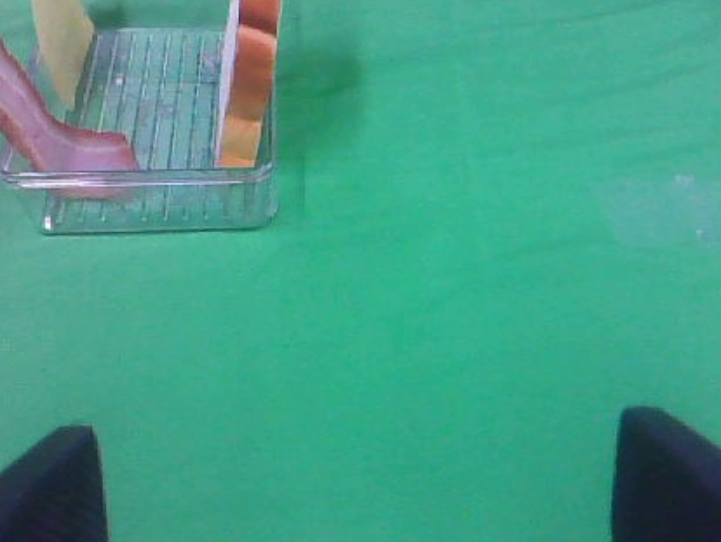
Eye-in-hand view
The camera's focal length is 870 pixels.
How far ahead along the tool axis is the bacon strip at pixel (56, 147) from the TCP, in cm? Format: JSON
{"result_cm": 36.1}
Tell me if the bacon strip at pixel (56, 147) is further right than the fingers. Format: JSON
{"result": false}
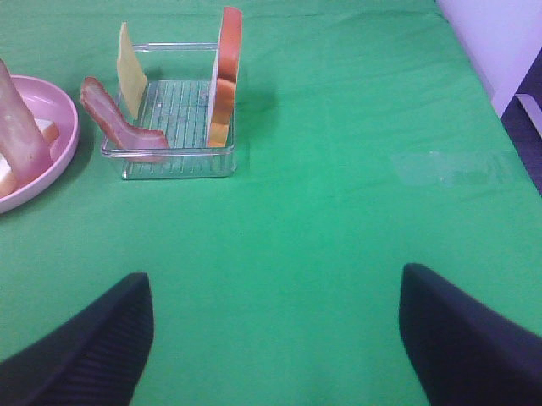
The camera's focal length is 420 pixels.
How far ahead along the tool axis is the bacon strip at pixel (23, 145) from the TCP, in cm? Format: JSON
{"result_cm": 33.1}
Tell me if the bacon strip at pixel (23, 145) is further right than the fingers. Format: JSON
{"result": false}
